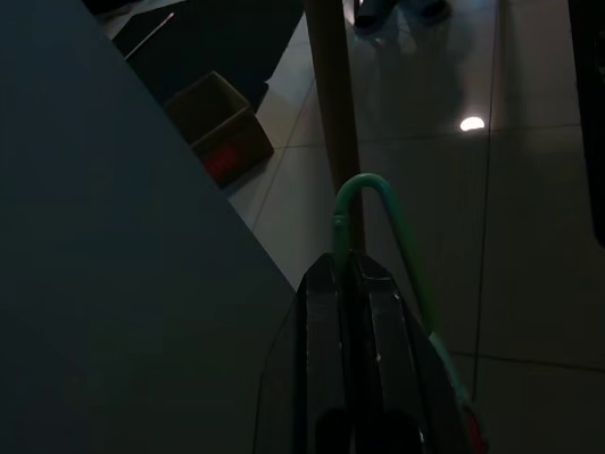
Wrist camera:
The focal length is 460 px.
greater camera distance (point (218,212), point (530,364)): Point (530,364)
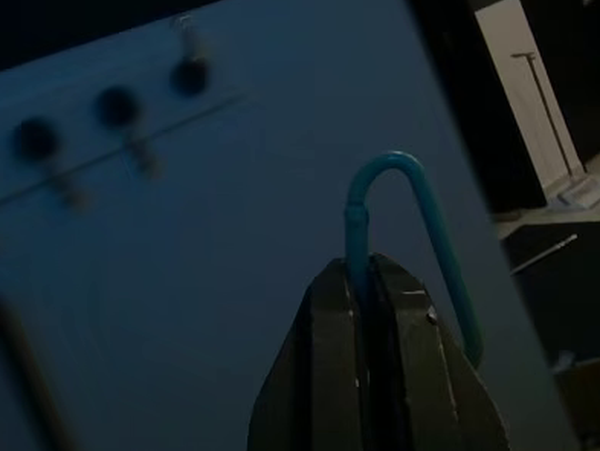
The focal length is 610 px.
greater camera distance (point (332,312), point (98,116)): Point (98,116)
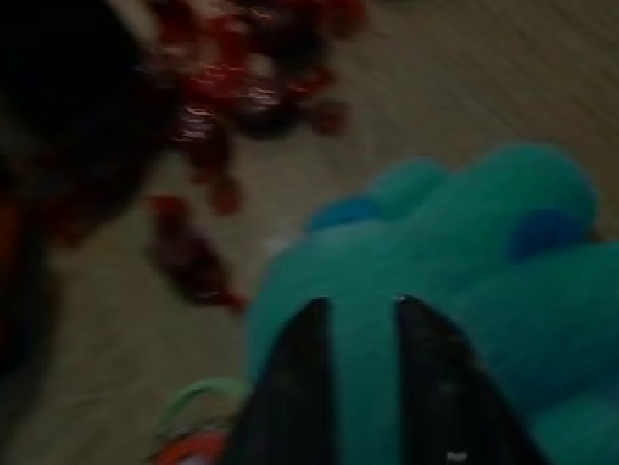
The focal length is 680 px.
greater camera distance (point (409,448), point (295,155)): Point (295,155)
